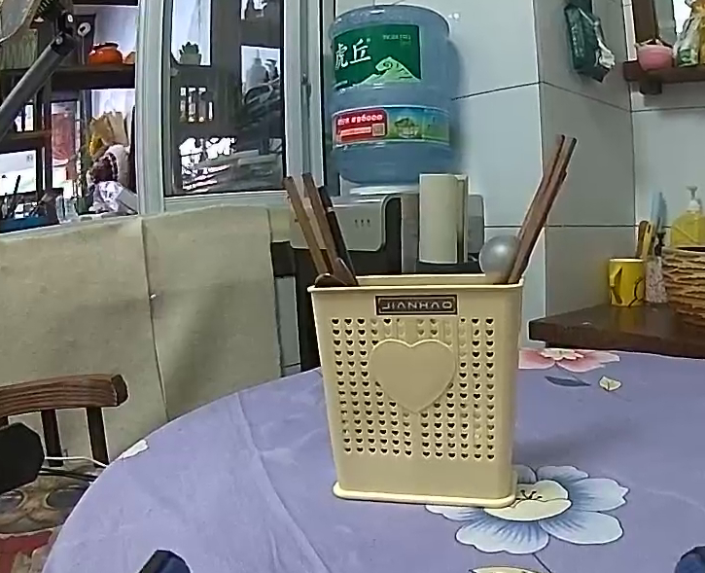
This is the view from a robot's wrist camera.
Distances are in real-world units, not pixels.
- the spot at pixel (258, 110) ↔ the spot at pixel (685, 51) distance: 1.02 m
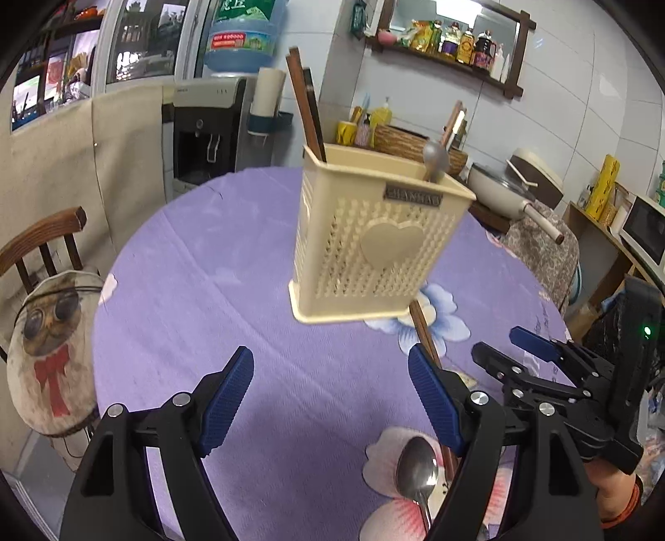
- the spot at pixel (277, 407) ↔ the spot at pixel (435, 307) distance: 0.23 m
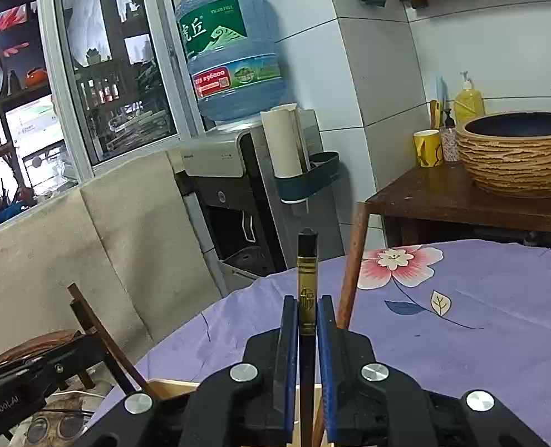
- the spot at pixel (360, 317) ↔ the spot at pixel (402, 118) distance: 0.74 m
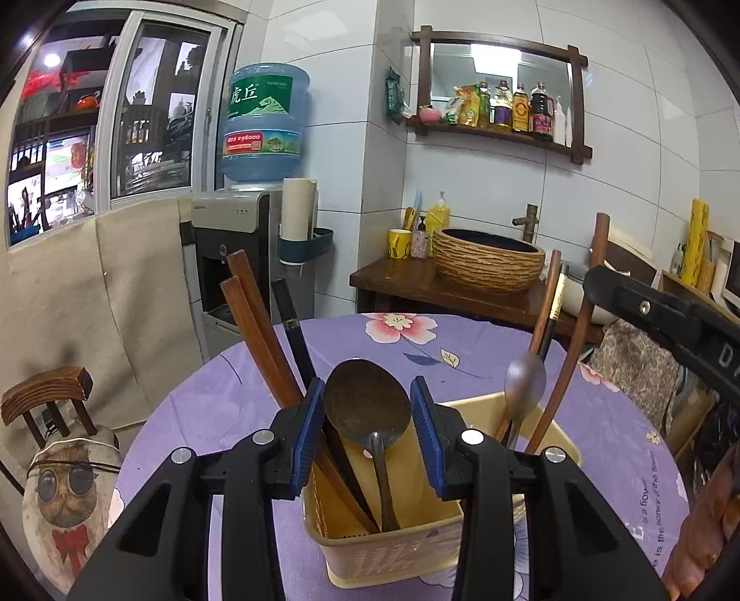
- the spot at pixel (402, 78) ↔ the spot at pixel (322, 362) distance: 1.11 m
